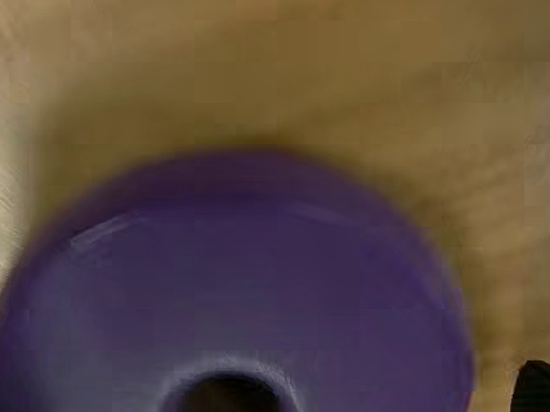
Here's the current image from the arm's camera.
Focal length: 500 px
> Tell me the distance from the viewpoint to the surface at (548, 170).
Approximately 8.5 cm
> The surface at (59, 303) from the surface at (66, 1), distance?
Approximately 4.3 cm
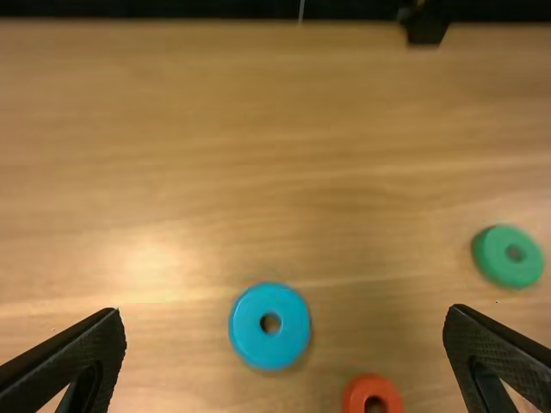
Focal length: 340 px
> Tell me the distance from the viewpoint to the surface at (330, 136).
Approximately 35.9 cm
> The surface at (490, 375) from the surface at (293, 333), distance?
Approximately 19.2 cm
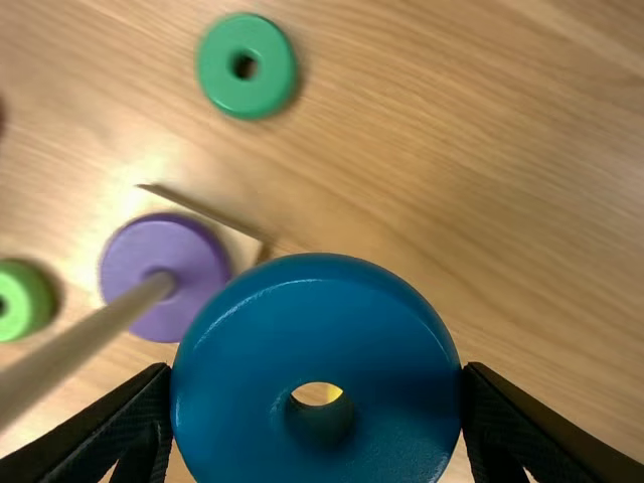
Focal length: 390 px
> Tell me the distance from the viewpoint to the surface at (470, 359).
Approximately 27.5 cm
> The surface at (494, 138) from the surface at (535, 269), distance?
Approximately 9.3 cm
